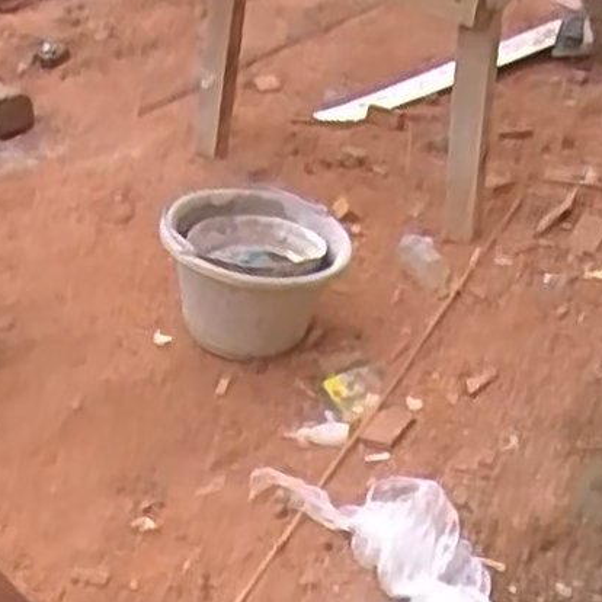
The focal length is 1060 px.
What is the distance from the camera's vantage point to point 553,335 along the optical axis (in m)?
1.495

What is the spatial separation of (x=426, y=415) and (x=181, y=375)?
340 mm

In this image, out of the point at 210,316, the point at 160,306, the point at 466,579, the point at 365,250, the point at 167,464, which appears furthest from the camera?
the point at 365,250

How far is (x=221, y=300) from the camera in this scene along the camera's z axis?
137.6 centimetres

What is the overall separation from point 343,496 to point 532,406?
12.91 inches

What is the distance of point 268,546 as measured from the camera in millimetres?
1180

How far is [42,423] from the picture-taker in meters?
1.414

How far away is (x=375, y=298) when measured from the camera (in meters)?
1.670

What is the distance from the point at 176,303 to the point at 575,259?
640 millimetres

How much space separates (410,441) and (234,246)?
41.1cm

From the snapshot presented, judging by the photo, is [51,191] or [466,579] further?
[51,191]

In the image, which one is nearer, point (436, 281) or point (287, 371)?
point (287, 371)

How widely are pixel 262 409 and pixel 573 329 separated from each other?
447 millimetres

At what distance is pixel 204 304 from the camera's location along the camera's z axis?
1.412 m

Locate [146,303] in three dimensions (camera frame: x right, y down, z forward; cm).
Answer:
(-23.3, 0.4, 158.8)

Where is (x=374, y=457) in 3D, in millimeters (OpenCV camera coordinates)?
(91, 193, 1300)

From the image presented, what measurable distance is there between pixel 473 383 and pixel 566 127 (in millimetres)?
1031

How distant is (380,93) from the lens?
235.8 cm

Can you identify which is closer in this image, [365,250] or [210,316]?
[210,316]

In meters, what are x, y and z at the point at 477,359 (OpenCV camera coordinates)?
(0.241, 0.081, 1.452)

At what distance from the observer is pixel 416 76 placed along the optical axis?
2.382 metres

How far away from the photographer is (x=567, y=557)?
44.11 inches

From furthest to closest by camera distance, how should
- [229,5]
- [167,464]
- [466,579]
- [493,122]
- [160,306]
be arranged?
[493,122] → [229,5] → [160,306] → [167,464] → [466,579]
